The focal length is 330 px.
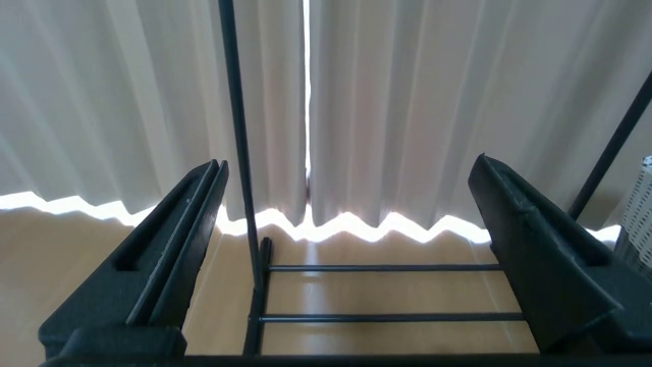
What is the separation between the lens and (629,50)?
2.498 ft

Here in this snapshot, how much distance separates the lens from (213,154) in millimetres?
1051

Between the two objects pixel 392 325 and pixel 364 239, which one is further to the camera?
pixel 364 239

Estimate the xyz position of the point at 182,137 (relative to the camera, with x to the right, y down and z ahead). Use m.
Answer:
(-0.432, -0.144, 1.030)

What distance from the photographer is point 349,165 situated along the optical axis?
1.009 metres

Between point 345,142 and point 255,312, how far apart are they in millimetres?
527

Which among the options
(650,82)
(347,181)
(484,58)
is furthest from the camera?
(347,181)

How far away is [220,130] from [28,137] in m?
0.671

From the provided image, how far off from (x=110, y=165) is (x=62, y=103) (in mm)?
229

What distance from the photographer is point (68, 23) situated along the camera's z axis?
0.860 meters

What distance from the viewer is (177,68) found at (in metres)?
0.919

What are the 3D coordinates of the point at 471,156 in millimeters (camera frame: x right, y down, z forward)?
(437, -79, 969)

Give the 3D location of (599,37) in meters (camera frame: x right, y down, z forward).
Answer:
(0.642, -0.338, 0.760)

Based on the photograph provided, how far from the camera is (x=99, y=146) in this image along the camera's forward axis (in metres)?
1.074

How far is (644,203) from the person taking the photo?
0.676m

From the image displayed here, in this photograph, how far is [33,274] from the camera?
100.3 centimetres

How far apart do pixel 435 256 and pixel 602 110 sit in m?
0.594

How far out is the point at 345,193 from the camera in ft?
3.501

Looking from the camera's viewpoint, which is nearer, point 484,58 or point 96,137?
point 484,58

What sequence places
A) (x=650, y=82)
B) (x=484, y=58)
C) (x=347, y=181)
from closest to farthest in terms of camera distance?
(x=650, y=82) < (x=484, y=58) < (x=347, y=181)

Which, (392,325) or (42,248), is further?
(42,248)

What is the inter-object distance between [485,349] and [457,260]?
29.0cm

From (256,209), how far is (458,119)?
70.2 cm
